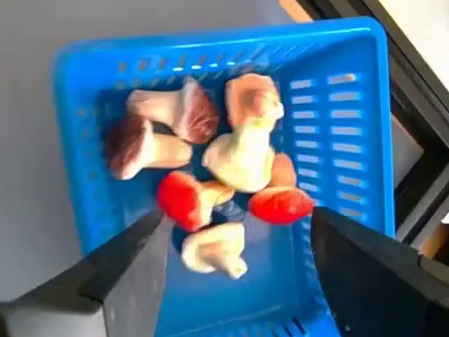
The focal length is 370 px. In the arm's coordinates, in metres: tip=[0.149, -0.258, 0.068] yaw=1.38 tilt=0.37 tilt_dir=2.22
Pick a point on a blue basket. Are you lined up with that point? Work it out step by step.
Blue basket: pixel (252, 322)
Spot straight below the gripper: (197, 203)
Gap right in the picture ≈ 0.037 m
Gap up in the picture ≈ -0.069 m
Picture right, in the arm's axes = (cos(yaw), sin(yaw)) = (cos(1.38), sin(1.38)) = (0.190, 0.982)
Picture up, in the arm's axes = (-sin(yaw), cos(yaw)) = (-0.982, 0.190)
Move = gap right * picture right + gap up * picture up = 0.037 * (0.190, 0.982) + (-0.069) * (-0.982, 0.190) = (0.075, 0.023) m
Goal = tip + move = (0.149, -0.258) + (0.075, 0.023) = (0.224, -0.235) m
Length of the move = sqrt(0.075^2 + 0.023^2) = 0.078 m
Lined up (within 0.02 m)? 0.078 >= 0.02, so no
